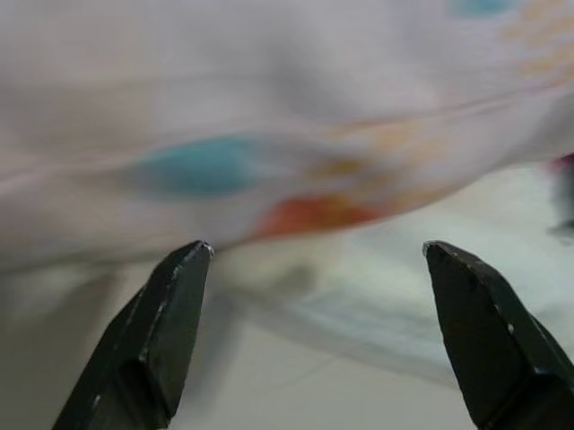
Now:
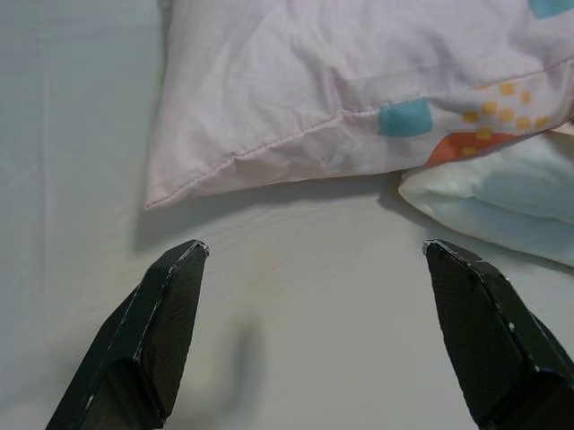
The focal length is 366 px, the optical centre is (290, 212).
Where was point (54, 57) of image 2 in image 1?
out of view
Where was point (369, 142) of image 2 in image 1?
[123, 211]
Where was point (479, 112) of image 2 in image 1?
[345, 169]
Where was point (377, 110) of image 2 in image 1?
[129, 153]
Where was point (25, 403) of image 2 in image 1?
out of view
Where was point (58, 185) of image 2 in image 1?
out of view
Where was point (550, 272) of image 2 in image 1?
[409, 372]
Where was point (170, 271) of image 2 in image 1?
on the gripper
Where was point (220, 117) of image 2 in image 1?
out of view
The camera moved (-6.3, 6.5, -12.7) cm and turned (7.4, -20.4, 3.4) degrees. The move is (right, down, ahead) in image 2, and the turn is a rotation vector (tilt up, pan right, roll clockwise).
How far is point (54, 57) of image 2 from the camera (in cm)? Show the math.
In image 1: out of view, so can't triangulate
Depth by eye ~ 49.5 cm
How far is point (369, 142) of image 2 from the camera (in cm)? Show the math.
In image 1: (123, 211)
Lens distortion: small
Without the rotation = (123, 211) rotated by (-7.4, 20.4, -3.4) degrees = (264, 262)
Parallax in y = 262 - 142 = 120 px
Pixels from centre = 262 - 212 = 50 px
Depth = (focal length * move down - pixels from centre * move ahead) / parallax = (366 * 6.5 - 50 * (-12.7)) / 120 = (2379 - (-635)) / 120 = 3014 / 120 = 25.1 cm
